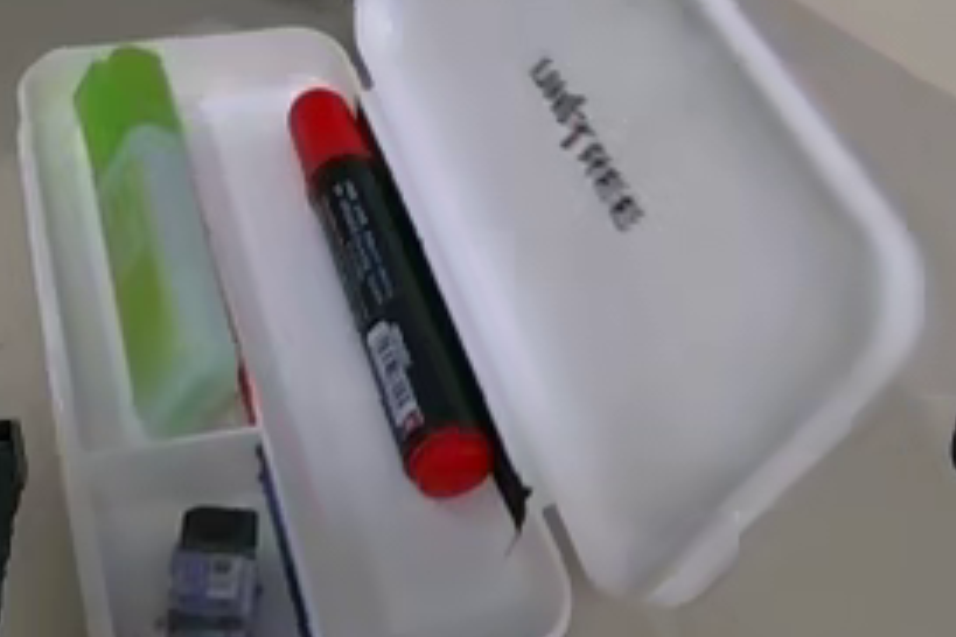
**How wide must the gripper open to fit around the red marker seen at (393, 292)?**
About 0.7 inches.

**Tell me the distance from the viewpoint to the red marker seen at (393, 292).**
It's 11.6 inches away.

